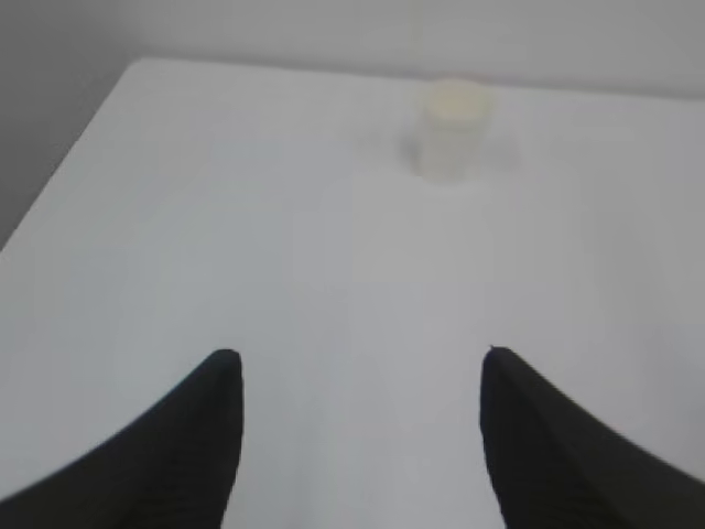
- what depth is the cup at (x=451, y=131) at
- 52.9 centimeters
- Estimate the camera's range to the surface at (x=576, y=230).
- 50.5 centimeters
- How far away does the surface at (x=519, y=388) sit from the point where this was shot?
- 9.8 centimeters
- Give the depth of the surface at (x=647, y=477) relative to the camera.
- 7.2 centimeters
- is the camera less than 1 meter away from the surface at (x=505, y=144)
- yes
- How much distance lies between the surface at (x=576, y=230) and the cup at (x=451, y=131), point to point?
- 15.0 centimeters
